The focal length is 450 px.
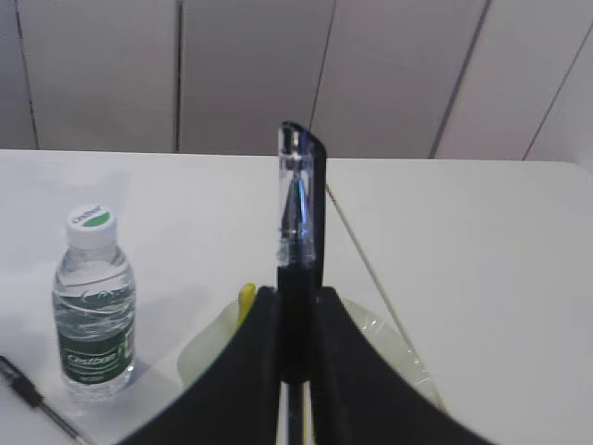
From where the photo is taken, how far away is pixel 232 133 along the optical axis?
4.540 ft

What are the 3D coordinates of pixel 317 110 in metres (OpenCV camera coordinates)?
(0.061, -0.298, 1.446)

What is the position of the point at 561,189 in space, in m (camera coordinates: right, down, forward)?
(0.510, -0.029, 0.890)

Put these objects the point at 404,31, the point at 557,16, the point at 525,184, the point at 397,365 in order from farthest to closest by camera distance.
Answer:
the point at 404,31 → the point at 557,16 → the point at 525,184 → the point at 397,365

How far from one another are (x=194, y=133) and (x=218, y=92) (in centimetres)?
14.5

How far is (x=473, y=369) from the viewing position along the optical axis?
49.6cm

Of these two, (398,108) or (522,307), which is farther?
(398,108)

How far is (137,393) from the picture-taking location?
16.04 inches

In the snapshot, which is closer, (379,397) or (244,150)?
(379,397)

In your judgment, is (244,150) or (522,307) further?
(244,150)

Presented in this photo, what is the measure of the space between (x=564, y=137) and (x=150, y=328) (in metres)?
1.022

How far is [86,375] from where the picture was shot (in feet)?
1.217

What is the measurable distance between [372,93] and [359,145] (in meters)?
0.187

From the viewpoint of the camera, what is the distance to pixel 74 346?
0.351 meters

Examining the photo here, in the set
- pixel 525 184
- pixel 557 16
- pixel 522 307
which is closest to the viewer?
pixel 522 307

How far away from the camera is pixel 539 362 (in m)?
0.521

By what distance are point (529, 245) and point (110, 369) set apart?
61.8 cm

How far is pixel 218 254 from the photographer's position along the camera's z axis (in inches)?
22.70

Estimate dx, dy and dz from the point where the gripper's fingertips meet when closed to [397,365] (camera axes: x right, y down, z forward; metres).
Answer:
(0.094, 0.126, 0.307)

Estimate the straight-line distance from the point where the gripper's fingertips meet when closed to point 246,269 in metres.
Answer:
0.450

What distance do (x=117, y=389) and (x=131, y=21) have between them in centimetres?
95.8

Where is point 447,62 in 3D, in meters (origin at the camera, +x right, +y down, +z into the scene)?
(0.453, -0.432, 1.392)

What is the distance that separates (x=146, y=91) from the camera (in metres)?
1.211

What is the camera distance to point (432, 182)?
83.0cm

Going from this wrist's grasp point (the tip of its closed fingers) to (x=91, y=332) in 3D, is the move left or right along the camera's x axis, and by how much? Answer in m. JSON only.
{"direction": "left", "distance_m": 0.154}

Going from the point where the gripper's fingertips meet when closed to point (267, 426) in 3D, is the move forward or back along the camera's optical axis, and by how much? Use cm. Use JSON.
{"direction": "back", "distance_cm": 5.7}

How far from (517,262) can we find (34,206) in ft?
2.206
